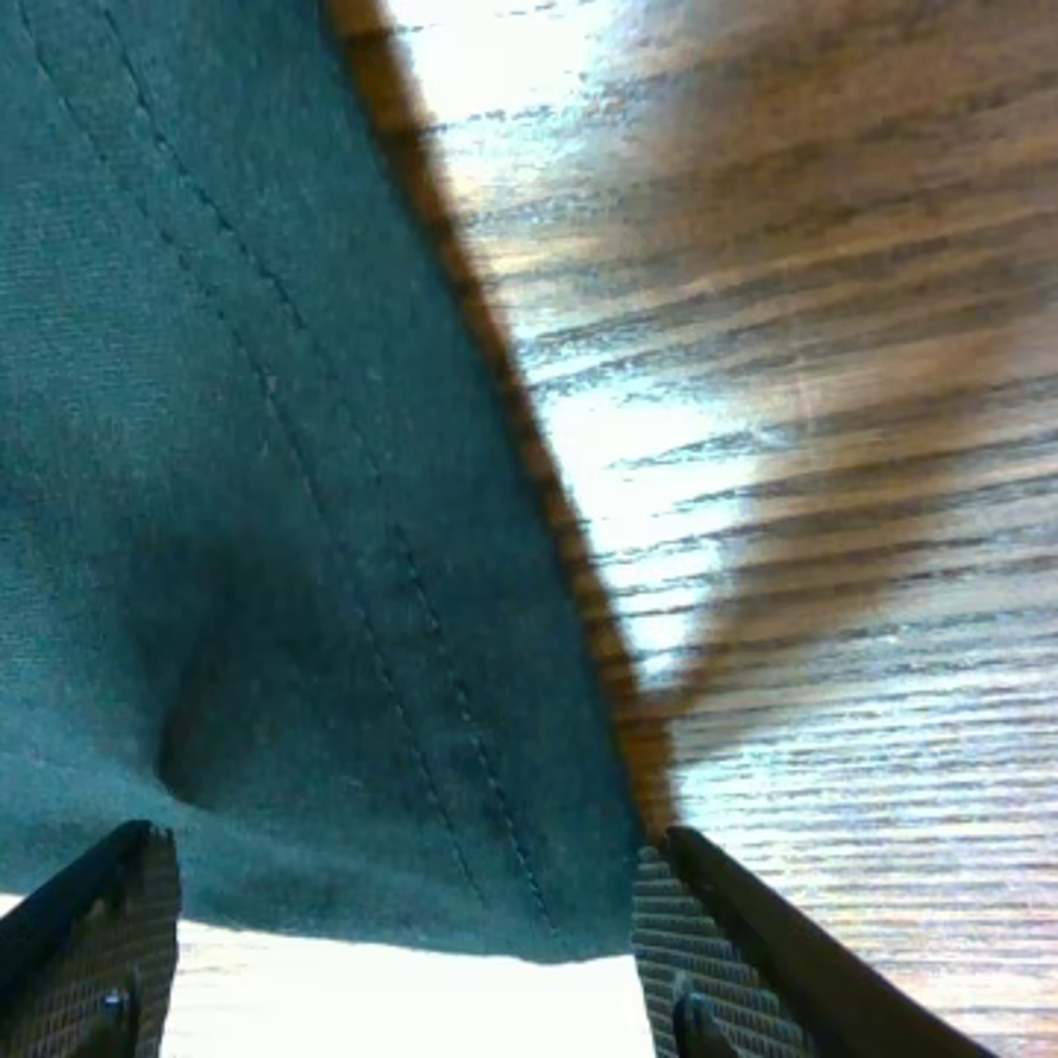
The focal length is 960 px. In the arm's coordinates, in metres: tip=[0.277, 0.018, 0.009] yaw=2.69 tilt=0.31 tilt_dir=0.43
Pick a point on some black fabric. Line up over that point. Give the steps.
Black fabric: pixel (10, 539)
Where the gripper would land: (428, 761)
Error right in the picture ~ -0.044 m
Error up in the picture ~ 0.025 m
Picture right, in the arm's axes = (cos(yaw), sin(yaw)) = (cos(2.69), sin(2.69)) = (-0.900, 0.436)
Picture up, in the arm's axes = (-sin(yaw), cos(yaw)) = (-0.436, -0.900)
Move = error right * picture right + error up * picture up = -0.044 * (-0.900, 0.436) + 0.025 * (-0.436, -0.900) = (0.029, -0.042) m
Target = tip + move = (0.277, 0.018) + (0.029, -0.042) = (0.306, -0.024) m
Length of the move = sqrt(0.029**2 + (-0.042)**2) = 0.051 m
Lined up to begin with (within 0.02 m)? 0.051 >= 0.02, so no
